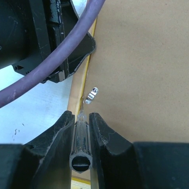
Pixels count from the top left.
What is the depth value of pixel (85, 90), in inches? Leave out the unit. 9.2
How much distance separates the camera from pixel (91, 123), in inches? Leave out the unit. 4.4
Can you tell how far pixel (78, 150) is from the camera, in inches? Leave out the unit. 3.6
